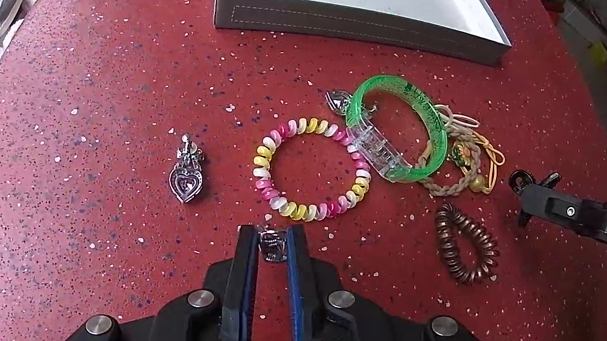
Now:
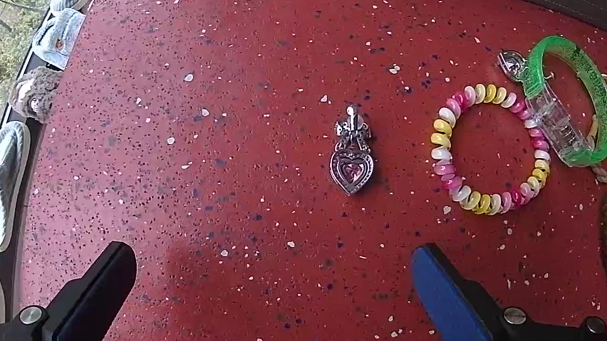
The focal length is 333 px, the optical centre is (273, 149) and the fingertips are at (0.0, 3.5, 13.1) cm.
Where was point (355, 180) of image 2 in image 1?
[188, 192]
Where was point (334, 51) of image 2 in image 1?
[183, 94]
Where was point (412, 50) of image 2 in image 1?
[248, 93]
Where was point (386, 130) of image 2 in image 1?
[219, 155]
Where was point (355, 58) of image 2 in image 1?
[199, 100]
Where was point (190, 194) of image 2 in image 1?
[69, 200]
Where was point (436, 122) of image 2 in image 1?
[259, 148]
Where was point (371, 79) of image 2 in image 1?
[210, 116]
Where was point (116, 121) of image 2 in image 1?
[19, 142]
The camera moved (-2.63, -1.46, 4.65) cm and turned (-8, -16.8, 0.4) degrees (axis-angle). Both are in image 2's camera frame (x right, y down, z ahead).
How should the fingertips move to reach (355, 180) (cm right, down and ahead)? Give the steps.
Match in image 1: (188, 192)
Lens distortion: too large to triangulate
Depth ≈ 13.2 cm
Right of the camera = (x - centre x) × depth / focal length = (355 - 273) × 13.2 / 333 = 3.3 cm
Down from the camera = (y - centre y) × depth / focal length = (180 - 149) × 13.2 / 333 = 1.2 cm
From the fingertips = (right, down, depth) - fingertips = (3.3, 1.2, 13.2) - (0.0, 3.5, 13.1) = (3.3, -2.3, 0.1) cm
Would the fingertips close on that exact spot? no
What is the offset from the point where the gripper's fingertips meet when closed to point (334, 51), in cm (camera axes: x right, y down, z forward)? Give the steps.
Match in image 1: (183, 94)
Lens distortion: too large to triangulate
Depth ≈ 15.4 cm
Right of the camera ≈ 3.0 cm
Down from the camera ≈ -4.7 cm
From the fingertips = (right, down, depth) - fingertips = (3.0, -4.7, 15.4) - (0.0, 3.5, 13.1) = (3.0, -8.2, 2.3) cm
Would the fingertips close on that exact spot? no
